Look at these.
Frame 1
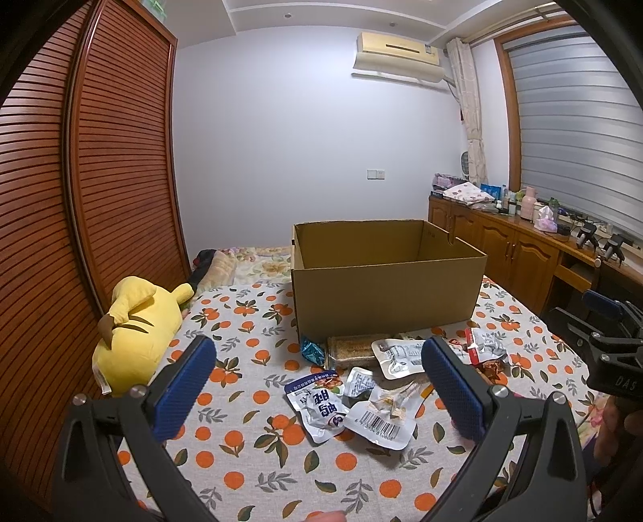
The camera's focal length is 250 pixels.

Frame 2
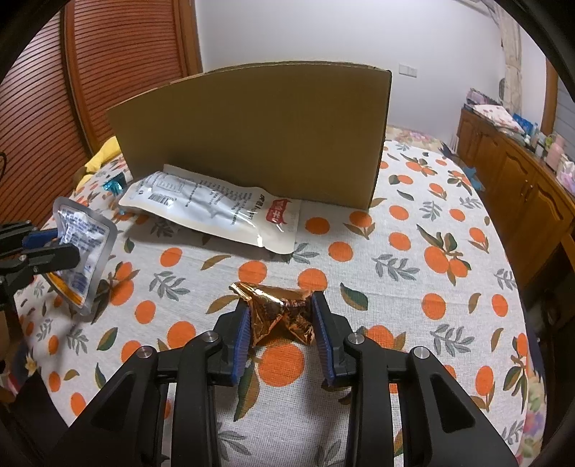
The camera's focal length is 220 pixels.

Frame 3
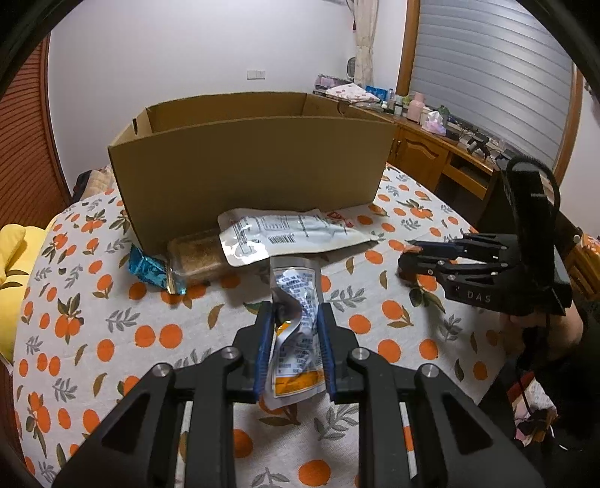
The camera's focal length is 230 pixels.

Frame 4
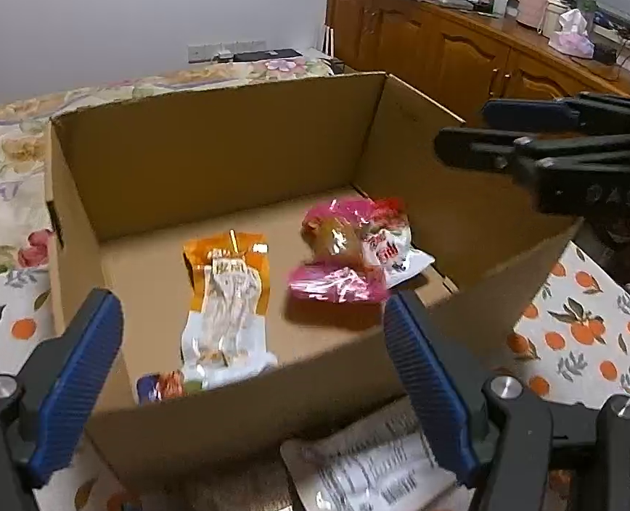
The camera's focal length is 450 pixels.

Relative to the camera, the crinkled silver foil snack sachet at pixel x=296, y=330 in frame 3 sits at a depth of 11 cm.
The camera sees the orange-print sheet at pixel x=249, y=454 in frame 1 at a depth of 19 cm.
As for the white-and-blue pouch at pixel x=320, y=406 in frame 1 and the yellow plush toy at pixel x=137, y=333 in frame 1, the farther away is the yellow plush toy.
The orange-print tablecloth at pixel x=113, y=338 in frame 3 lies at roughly 13 cm from the camera.
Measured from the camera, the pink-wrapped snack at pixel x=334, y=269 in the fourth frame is 34 cm away.
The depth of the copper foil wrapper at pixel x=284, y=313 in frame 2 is 11 cm.
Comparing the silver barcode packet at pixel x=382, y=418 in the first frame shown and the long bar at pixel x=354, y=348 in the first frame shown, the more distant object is the long bar.
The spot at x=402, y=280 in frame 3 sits 22 cm from the camera.
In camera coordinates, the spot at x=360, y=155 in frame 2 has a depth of 15 cm.
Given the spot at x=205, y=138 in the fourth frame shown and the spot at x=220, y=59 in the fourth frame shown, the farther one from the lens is the spot at x=220, y=59 in the fourth frame shown.
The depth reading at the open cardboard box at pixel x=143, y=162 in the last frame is 33 cm.
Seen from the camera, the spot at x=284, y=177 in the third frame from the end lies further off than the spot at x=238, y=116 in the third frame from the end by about 3 cm.
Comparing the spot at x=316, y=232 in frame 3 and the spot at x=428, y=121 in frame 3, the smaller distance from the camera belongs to the spot at x=316, y=232 in frame 3.
